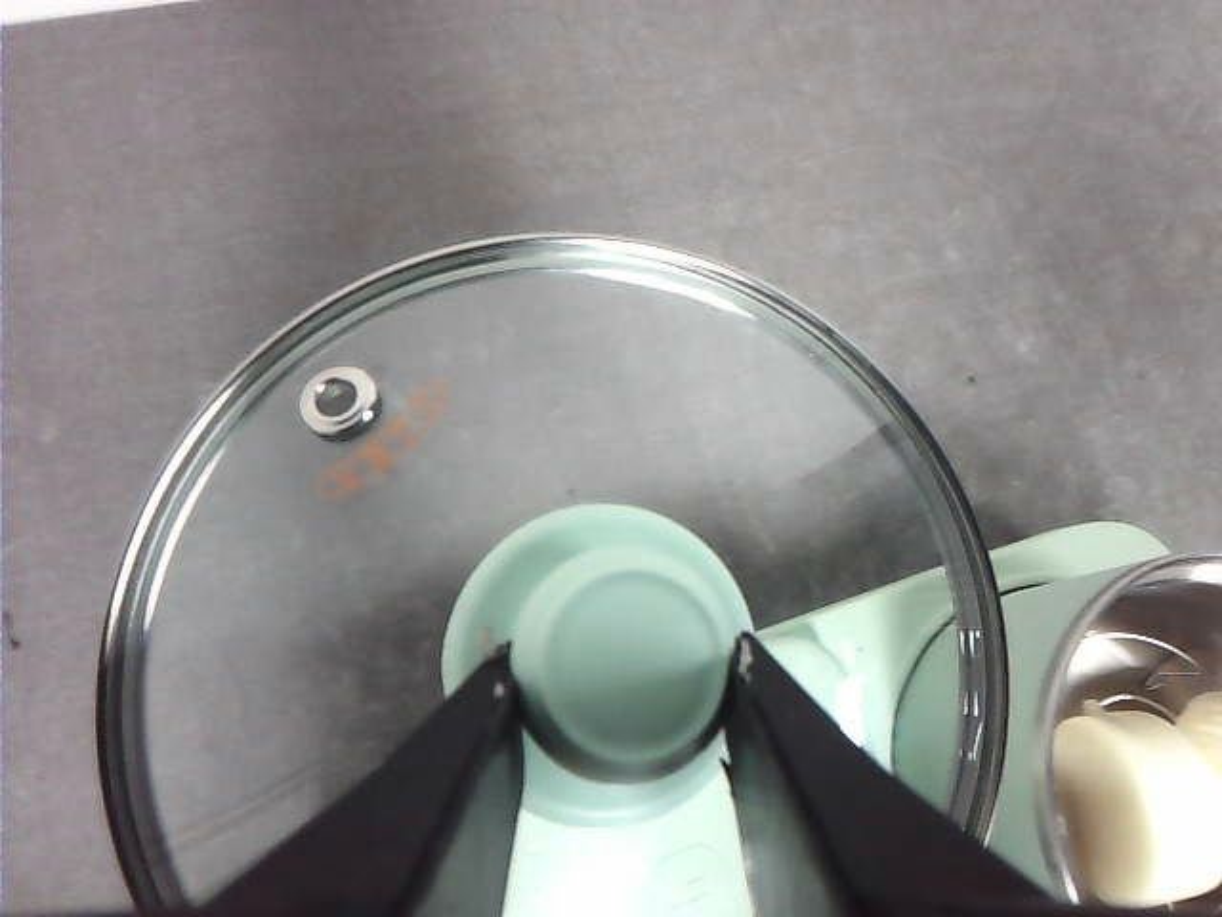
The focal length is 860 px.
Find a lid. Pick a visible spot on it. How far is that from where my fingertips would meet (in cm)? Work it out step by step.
Where the fingertips would meet: pixel (632, 667), depth ~ 12.3 cm
Lid: pixel (701, 367), depth ~ 42.7 cm
Ahead = object depth - fingertip depth = 42.7 - 12.3 = 30.4 cm
Right of the fingertips ~ 3.7 cm
Down from the fingertips ~ -7.5 cm
Straight-line distance = sqrt(ahead**2 + right**2 + down**2) = sqrt(30.4**2 + 3.7**2 + (-7.5)**2) = 31.5 cm
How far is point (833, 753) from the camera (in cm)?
8.8
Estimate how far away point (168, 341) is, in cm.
38.7
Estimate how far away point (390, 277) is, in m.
0.15
